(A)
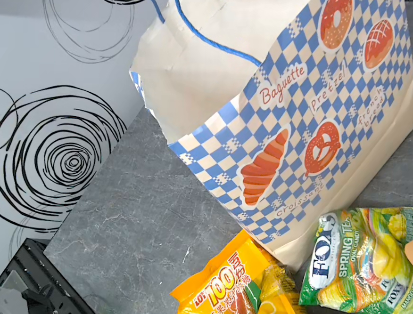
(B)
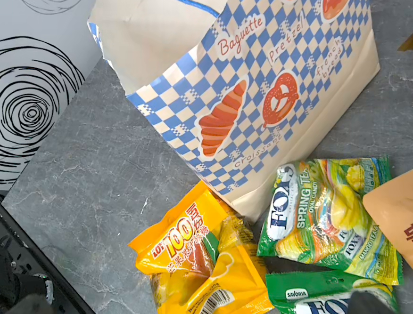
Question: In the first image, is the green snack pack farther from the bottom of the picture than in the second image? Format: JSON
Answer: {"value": "no"}

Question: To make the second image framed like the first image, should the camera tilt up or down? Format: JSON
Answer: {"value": "up"}

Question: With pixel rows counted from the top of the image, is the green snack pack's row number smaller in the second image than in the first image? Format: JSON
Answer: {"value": "yes"}

